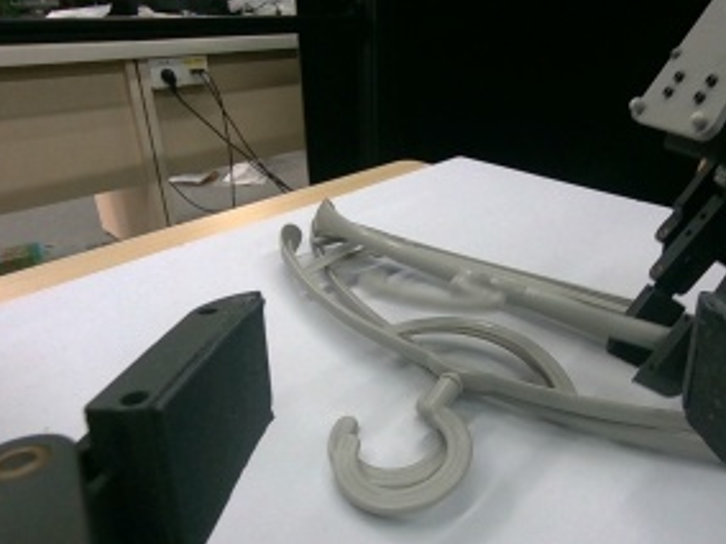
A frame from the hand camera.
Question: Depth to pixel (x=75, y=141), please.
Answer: 5.2ft.

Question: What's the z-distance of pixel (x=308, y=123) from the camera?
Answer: 5.2ft.

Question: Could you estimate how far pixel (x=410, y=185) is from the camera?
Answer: 2.1ft.

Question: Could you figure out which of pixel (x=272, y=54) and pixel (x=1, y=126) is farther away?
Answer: Pixel (x=272, y=54).

